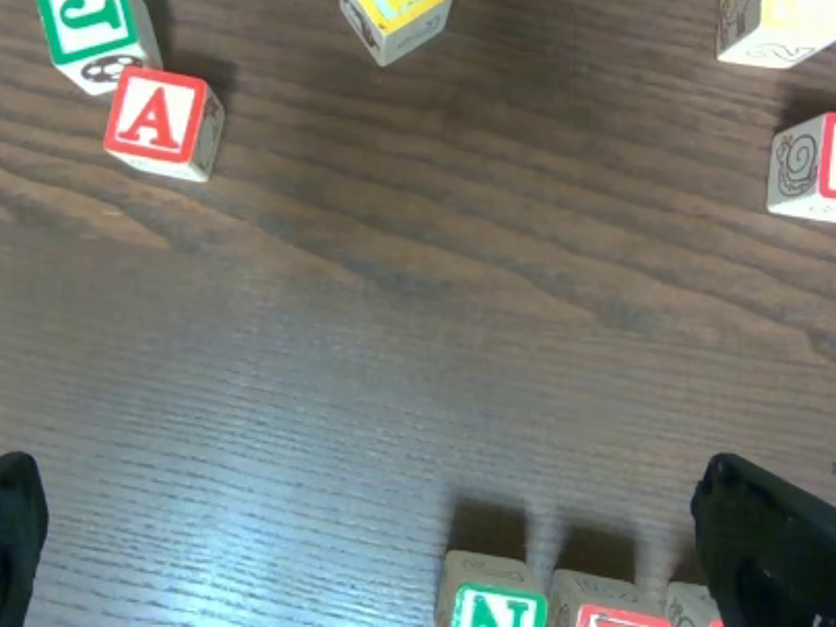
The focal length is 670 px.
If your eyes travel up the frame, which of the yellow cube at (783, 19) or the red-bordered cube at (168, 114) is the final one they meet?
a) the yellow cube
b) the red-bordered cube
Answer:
a)
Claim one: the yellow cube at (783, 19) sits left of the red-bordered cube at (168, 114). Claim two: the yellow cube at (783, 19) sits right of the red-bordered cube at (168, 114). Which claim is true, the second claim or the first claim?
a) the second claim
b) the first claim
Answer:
a)
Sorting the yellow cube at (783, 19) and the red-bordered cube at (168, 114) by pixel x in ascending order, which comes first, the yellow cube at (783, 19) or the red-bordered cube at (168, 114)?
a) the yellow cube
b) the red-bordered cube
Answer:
b)
